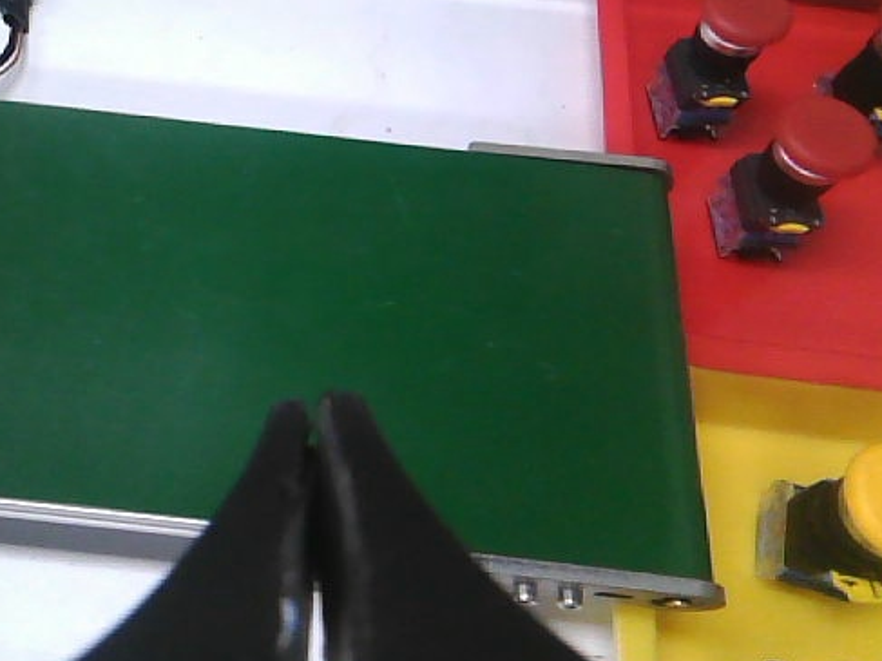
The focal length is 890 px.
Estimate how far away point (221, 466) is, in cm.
27.8
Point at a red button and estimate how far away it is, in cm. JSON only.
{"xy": [747, 11], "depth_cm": 37.2}
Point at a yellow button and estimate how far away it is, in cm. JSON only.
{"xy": [872, 473], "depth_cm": 28.0}
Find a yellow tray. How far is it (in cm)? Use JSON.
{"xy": [763, 428], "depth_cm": 35.9}
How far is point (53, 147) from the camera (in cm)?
33.4
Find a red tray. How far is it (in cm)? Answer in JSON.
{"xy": [812, 317], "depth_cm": 38.5}
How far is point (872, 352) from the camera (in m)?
0.379
